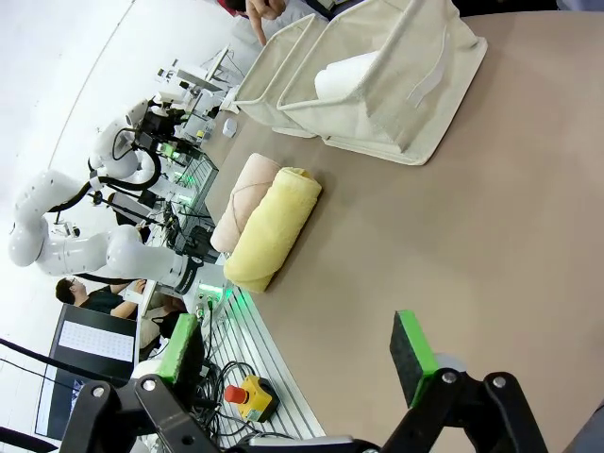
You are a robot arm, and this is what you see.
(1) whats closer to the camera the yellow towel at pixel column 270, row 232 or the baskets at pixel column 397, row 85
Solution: the baskets
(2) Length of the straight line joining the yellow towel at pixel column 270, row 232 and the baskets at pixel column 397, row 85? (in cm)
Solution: 30.0 centimetres
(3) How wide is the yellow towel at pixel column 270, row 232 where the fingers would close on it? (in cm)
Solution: 8.7 centimetres
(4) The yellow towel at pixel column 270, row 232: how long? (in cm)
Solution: 22.7 centimetres
